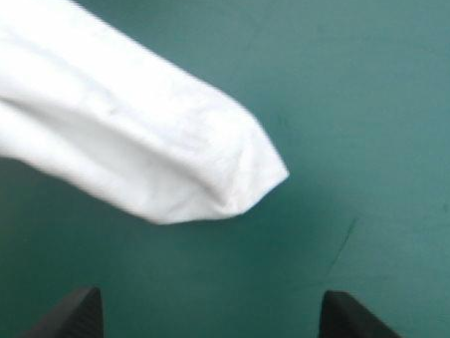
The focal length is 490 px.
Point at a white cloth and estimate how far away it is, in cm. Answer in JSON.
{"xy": [3, 69], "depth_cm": 20.8}
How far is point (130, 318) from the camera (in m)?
0.217
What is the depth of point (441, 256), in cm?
20.3
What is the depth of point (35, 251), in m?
0.218
